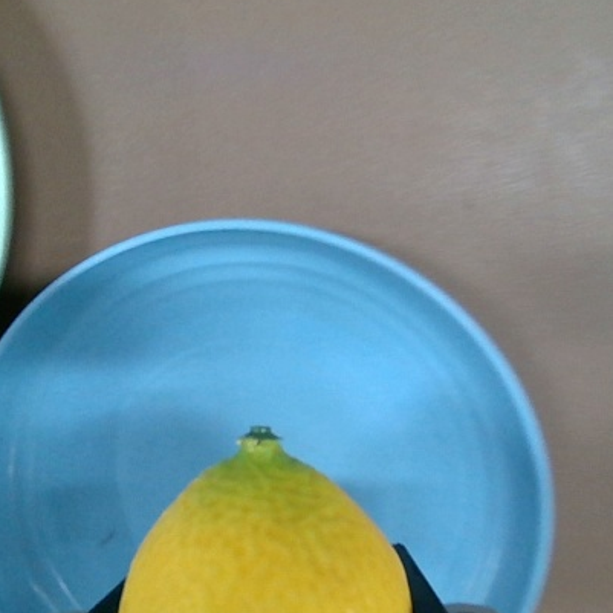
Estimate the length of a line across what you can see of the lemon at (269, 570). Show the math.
Physical size ≈ 5.4 cm
Endpoints: (129, 570), (402, 570)
Size in the image = 402 - 129 = 273 px
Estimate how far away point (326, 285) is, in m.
0.191
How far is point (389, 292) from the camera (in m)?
0.187
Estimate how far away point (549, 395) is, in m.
0.207
